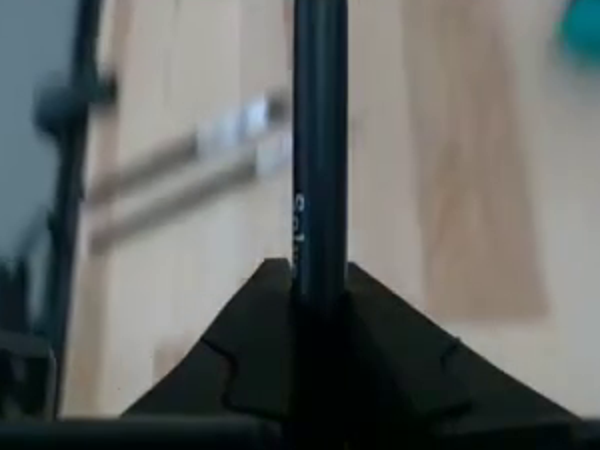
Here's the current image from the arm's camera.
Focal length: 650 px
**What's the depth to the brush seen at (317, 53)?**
85 mm

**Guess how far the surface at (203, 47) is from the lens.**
358 mm

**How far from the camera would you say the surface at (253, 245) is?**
311 mm

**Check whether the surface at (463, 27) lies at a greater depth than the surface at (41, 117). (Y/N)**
N

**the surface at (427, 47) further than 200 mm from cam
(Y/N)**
Y

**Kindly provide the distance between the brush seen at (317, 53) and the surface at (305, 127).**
10 mm

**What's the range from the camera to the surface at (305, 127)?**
87 mm

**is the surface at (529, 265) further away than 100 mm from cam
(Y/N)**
Y

